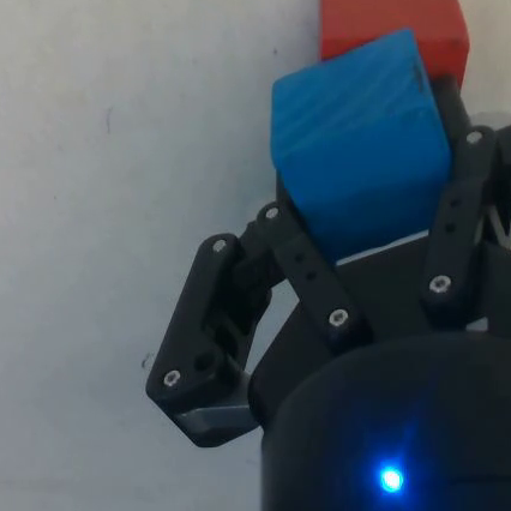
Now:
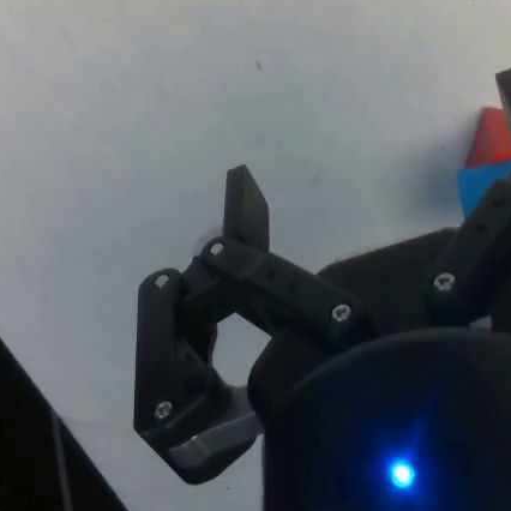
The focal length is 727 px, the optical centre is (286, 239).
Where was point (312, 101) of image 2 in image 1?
[57, 3]
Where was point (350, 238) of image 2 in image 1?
[189, 203]
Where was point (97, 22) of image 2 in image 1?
out of view
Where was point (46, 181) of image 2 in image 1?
out of view
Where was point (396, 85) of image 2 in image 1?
out of view
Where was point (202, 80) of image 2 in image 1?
out of view
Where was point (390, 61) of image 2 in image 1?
out of view
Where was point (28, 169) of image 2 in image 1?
out of view
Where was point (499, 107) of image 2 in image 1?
out of view
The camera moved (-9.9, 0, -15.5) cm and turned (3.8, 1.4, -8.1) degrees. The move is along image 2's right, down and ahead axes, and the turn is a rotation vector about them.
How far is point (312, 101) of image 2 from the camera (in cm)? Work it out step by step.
Match in image 1: (57, 3)
Lens distortion: small
Corrected for the turn = (57, 3) rotated by (-3.8, -1.4, 8.1) degrees = (74, 23)
Parallax in x = 74 - 312 = -238 px
Pixels from centre = 74 - 286 = -212 px
Depth = (focal length × move right - pixels from centre × move ahead) / parallax = (727 × (-9.9) - (-212) × (-15.5)) / (-238) = (-7197.3 - 3286) / (-238) = -10483.3 / (-238) = 44.0 cm
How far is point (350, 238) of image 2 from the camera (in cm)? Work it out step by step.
Match in image 1: (189, 203)
Lens distortion: small
Corrected for the turn = (189, 203) rotated by (-3.8, -1.4, 8.1) degrees = (174, 236)
Parallax in x = 174 - 350 = -176 px
Pixels from centre = 174 - 286 = -112 px
Depth = (focal length × move right - pixels from centre × move ahead) / parallax = (727 × (-9.9) - (-112) × (-15.5)) / (-176) = (-7197.3 - 1736) / (-176) = -8933.3 / (-176) = 50.8 cm
